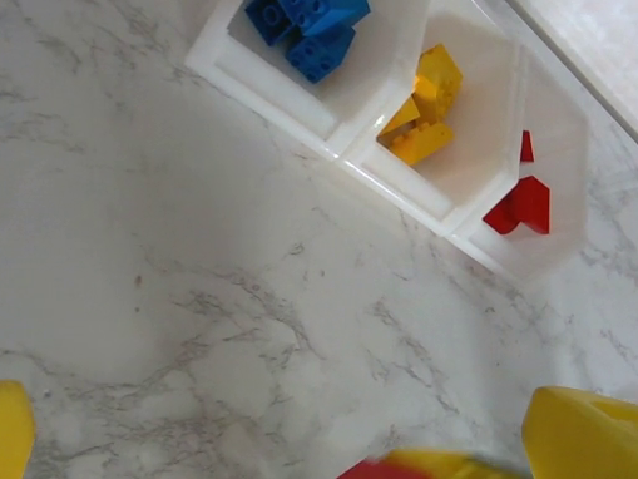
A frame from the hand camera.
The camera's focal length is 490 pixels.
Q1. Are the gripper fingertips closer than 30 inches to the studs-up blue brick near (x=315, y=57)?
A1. Yes.

